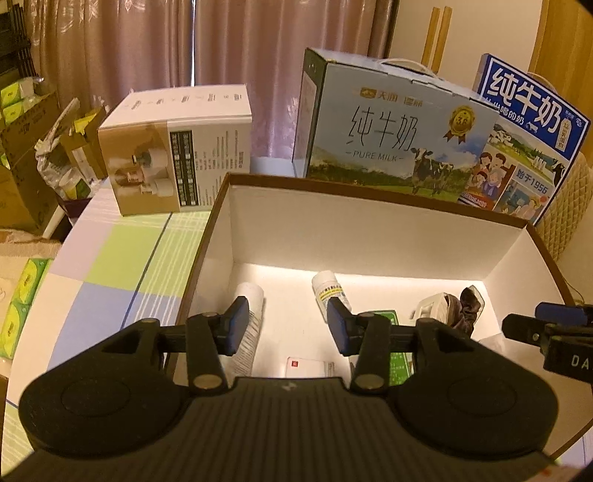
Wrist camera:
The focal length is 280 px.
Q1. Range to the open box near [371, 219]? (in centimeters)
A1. approx. 25.0 centimeters

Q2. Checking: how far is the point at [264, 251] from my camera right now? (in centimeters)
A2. approx. 28.8 centimeters

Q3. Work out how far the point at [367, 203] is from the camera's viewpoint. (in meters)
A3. approx. 0.238 meters

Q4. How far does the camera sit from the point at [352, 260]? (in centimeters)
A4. approx. 29.0 centimeters

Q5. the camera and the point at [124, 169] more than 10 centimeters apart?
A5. yes

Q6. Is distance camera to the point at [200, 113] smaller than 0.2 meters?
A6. no

